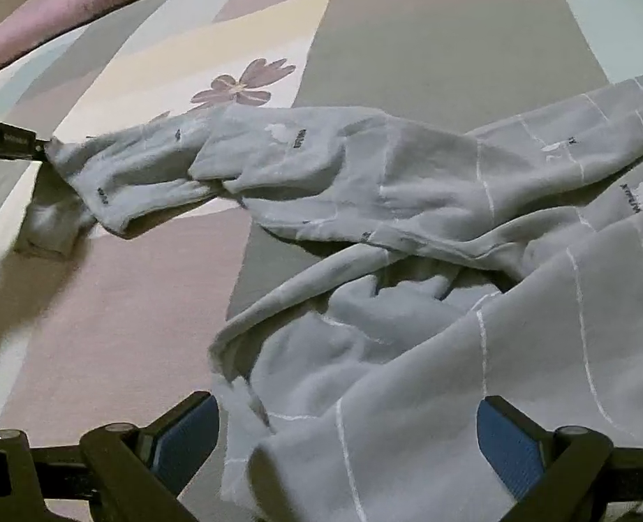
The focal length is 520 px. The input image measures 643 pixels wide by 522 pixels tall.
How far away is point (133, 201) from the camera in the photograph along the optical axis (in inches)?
14.97

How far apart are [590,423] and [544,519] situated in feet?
0.438

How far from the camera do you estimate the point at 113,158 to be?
394mm

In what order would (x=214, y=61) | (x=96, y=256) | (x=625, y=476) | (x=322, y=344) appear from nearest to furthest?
1. (x=625, y=476)
2. (x=322, y=344)
3. (x=96, y=256)
4. (x=214, y=61)

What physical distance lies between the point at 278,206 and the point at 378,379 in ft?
0.559

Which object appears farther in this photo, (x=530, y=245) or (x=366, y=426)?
(x=530, y=245)

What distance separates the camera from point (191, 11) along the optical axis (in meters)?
0.693

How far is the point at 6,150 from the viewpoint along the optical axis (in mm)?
338

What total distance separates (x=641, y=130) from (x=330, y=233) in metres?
0.183

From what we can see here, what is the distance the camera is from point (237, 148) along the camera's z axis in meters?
0.336

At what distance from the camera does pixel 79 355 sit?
0.307 metres

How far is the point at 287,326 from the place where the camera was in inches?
9.53

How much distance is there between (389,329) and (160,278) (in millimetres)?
171

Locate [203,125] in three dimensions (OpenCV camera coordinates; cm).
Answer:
(-8.6, -9.8, 36.3)

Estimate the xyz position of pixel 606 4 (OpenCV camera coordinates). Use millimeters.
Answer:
(246, -231, 369)

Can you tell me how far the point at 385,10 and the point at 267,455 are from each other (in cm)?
44.2

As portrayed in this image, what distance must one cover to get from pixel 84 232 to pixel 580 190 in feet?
1.191

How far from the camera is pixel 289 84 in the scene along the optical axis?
0.431 m

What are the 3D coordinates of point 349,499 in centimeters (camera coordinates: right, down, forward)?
(0.9, 7.9, 16.1)

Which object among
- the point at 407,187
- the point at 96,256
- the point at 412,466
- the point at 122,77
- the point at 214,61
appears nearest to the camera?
the point at 412,466

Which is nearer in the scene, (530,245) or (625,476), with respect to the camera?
(625,476)

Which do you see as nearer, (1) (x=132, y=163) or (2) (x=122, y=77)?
(1) (x=132, y=163)

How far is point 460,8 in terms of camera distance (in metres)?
0.430
